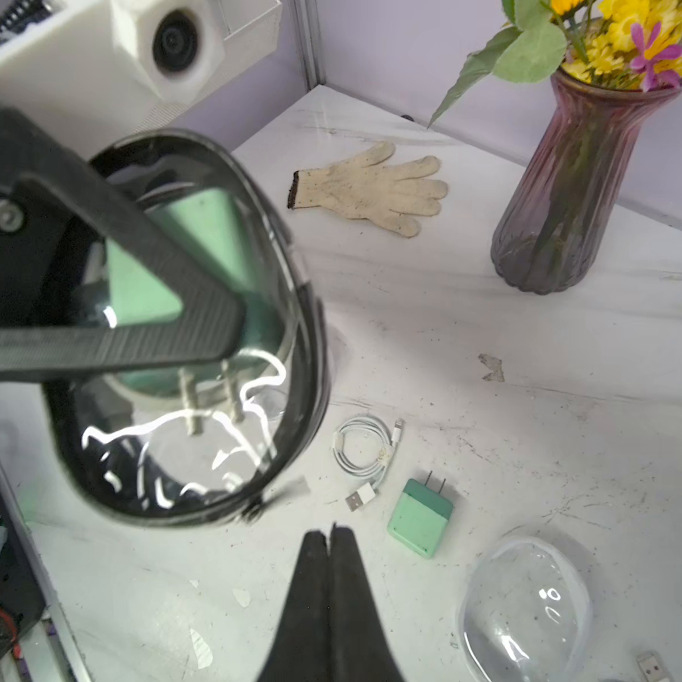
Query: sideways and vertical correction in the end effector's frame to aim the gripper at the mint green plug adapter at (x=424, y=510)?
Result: right 81 mm / down 175 mm
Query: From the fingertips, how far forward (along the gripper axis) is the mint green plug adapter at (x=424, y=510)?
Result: 160 mm
